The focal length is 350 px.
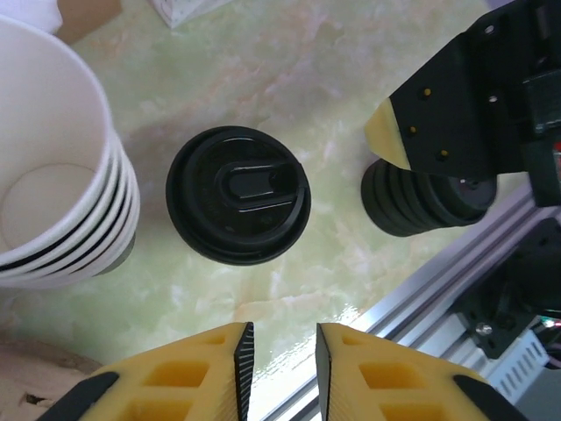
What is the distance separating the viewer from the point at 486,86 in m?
0.14

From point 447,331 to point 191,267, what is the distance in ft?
0.89

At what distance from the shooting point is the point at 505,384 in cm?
36.2

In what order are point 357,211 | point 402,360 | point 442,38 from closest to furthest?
point 402,360, point 357,211, point 442,38

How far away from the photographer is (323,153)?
14.40 inches

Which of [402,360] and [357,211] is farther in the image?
[357,211]

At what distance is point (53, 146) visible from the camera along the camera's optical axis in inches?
7.28

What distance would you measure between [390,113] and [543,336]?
1.288ft

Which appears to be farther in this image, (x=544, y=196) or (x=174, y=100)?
(x=174, y=100)

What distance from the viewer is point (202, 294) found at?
0.30 meters

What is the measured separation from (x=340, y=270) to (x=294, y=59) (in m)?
0.24

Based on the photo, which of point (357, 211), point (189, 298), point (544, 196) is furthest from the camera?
point (357, 211)

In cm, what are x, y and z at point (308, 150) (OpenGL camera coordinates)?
(3.0, 6.3, -36.1)

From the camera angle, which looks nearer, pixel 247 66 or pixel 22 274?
pixel 22 274

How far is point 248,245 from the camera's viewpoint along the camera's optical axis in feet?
0.64

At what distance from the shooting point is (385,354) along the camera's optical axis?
0.223ft

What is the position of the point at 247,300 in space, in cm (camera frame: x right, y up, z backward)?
(-2.9, -8.0, -30.7)

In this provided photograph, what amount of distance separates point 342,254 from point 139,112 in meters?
0.24

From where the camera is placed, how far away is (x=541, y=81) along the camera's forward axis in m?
0.10

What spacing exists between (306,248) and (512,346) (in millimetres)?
261

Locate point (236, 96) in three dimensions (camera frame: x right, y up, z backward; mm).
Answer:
(-45, 116, -352)

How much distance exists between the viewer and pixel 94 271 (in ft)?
0.58

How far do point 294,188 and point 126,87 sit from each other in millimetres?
217
